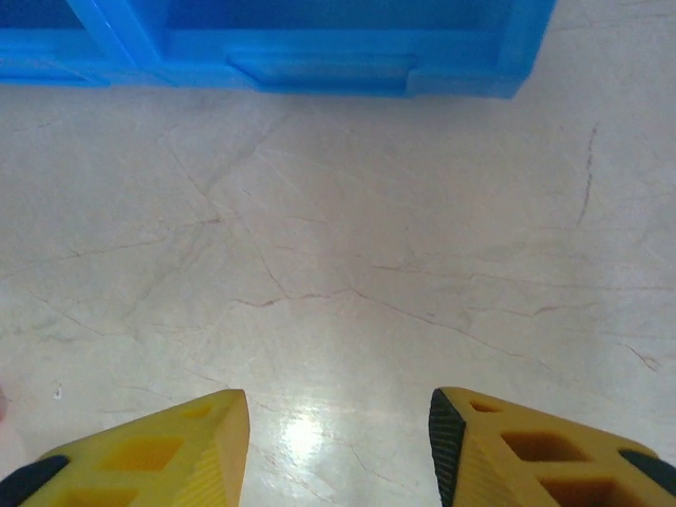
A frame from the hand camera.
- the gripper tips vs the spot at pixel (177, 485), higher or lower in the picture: higher
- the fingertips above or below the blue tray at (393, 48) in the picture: below
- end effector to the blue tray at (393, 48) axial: 9.8cm
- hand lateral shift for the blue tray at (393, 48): 2.0cm to the right
